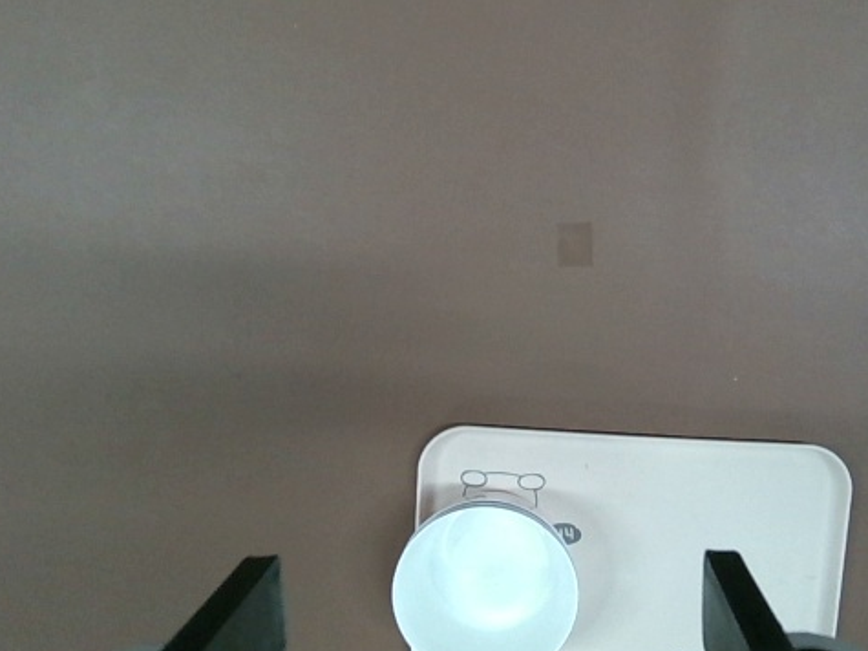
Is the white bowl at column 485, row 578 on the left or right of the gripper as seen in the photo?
Left
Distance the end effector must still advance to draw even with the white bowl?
12 in
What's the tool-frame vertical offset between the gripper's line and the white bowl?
Down: 6 in
